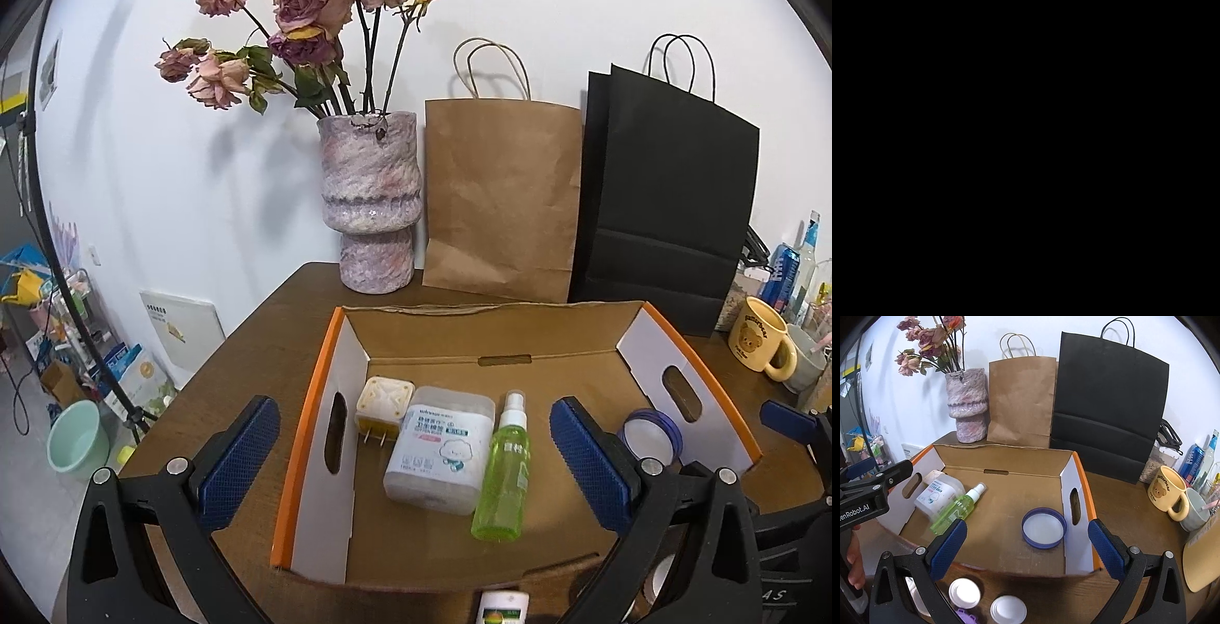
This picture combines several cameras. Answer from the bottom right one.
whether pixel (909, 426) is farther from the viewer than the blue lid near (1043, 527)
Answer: yes
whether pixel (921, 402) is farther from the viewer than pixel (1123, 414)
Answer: yes
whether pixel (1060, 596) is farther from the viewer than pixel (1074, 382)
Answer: no
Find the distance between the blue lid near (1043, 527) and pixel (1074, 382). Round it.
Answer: Estimated: 28 cm.
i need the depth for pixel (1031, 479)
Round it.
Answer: Depth: 31 cm.
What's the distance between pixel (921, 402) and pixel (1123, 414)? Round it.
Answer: Just about 84 cm.
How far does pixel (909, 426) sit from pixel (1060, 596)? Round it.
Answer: About 108 cm apart.
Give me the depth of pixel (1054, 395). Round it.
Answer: That's 32 cm.
